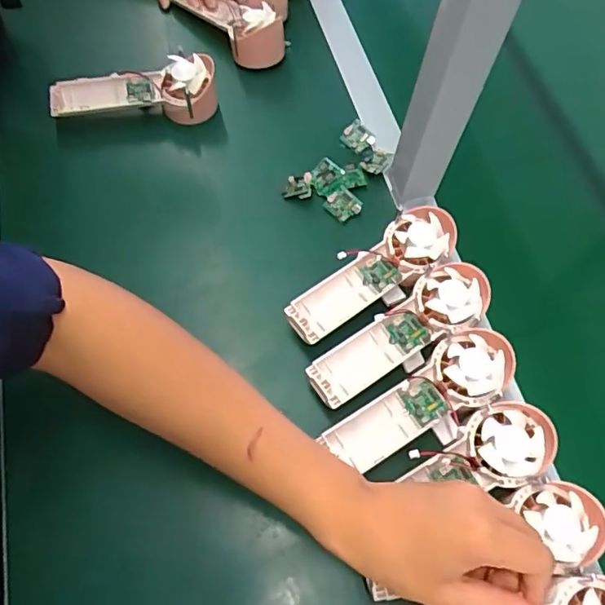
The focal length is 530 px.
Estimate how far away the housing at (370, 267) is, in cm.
49.0
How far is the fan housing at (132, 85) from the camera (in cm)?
57.5
